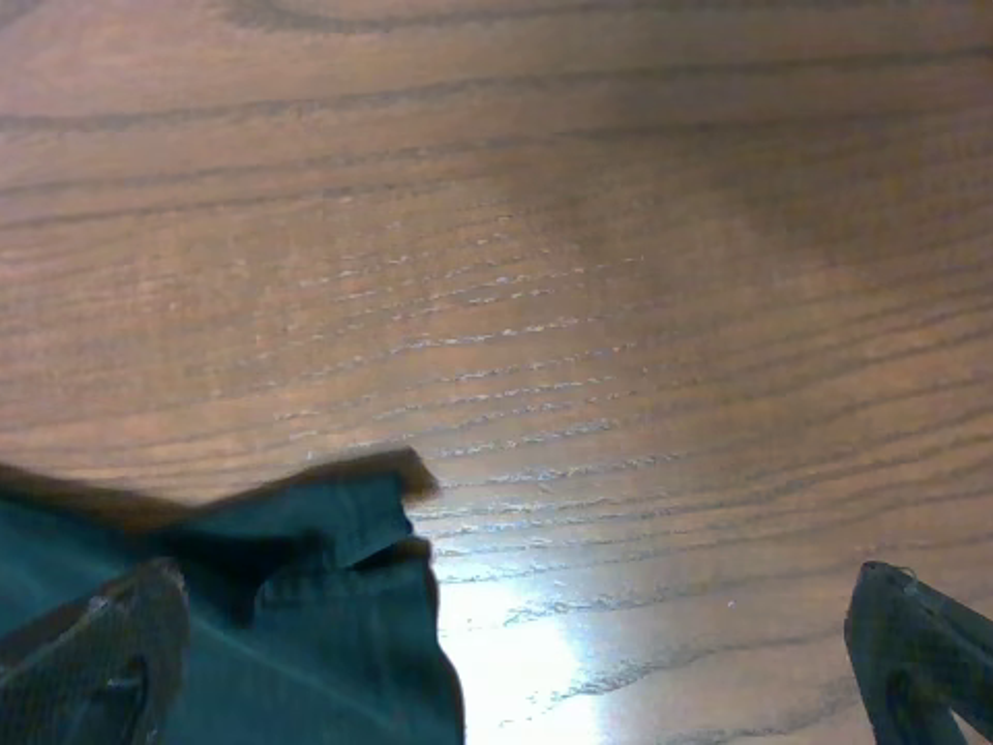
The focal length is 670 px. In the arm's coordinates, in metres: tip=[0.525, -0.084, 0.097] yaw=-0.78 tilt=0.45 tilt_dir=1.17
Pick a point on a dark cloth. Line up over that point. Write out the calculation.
Dark cloth: pixel (317, 663)
Spot straight below the gripper: (578, 483)
Error right in the picture ~ -0.084 m
Error up in the picture ~ -0.062 m
Picture right, in the arm's axes = (cos(yaw), sin(yaw)) = (cos(-0.78), sin(-0.78)) = (0.711, -0.703)
Picture up, in the arm's axes = (-sin(yaw), cos(yaw)) = (0.703, 0.711)
Move = error right * picture right + error up * picture up = -0.084 * (0.711, -0.703) + (-0.062) * (0.703, 0.711) = (-0.103, 0.015) m
Goal = tip + move = (0.525, -0.084) + (-0.103, 0.015) = (0.422, -0.069) m
Distance to move = sqrt((-0.103)**2 + 0.015**2) = 0.104 m
Lined up before moving (within 0.02 m)? 0.104 >= 0.02, so no
